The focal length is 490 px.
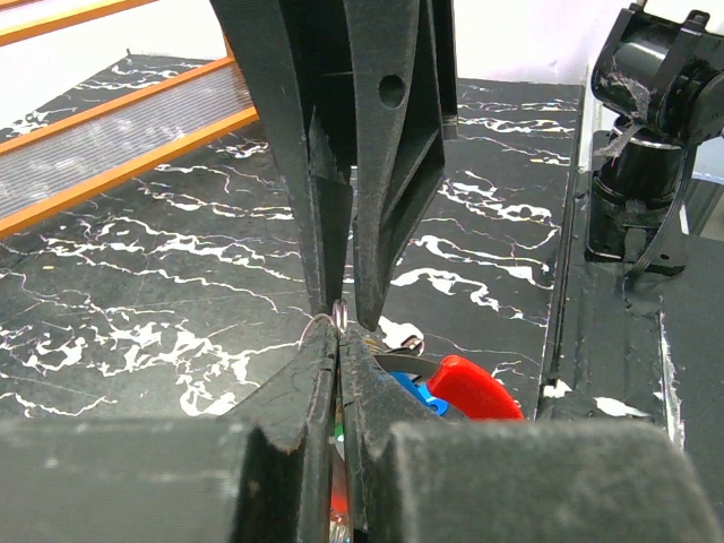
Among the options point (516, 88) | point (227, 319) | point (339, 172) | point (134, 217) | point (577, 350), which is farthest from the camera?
point (516, 88)

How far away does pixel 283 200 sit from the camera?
46.9 cm

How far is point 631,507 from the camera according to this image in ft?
0.099

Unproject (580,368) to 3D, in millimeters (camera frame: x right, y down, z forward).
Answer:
(142, 63, 320)

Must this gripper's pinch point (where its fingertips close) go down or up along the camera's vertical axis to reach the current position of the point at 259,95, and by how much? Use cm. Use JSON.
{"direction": "up", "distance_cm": 7.5}

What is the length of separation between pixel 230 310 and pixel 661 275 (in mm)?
326

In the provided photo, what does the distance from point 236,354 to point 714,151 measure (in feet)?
1.621

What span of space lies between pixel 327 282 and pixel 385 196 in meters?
0.036

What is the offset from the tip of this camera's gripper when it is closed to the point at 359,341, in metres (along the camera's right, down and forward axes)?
(0.007, -0.001, -0.025)

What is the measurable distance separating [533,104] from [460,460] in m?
0.620

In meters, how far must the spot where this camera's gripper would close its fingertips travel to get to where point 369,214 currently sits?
0.040

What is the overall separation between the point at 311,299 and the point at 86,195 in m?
0.400

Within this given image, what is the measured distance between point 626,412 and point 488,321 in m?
0.100

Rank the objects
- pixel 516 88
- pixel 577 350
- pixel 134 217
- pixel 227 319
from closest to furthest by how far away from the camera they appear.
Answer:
pixel 577 350
pixel 227 319
pixel 134 217
pixel 516 88

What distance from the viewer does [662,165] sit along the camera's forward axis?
38.8cm

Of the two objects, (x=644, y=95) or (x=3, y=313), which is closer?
(x=644, y=95)

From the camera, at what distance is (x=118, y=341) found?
0.354 metres

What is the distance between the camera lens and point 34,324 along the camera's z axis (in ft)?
1.214

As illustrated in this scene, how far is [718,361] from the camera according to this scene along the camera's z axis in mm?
314

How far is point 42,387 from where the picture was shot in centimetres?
32.7

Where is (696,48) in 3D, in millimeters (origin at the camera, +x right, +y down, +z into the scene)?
(217, -145, 323)

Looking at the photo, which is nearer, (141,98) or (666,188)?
(666,188)

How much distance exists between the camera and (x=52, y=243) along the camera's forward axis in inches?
17.43

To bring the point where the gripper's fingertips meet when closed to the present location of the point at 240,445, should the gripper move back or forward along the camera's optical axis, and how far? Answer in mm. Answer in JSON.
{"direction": "back", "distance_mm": 117}

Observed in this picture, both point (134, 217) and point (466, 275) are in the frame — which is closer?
point (466, 275)

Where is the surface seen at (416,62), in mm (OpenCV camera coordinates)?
(18, -67, 159)

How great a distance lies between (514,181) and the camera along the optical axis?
470 millimetres
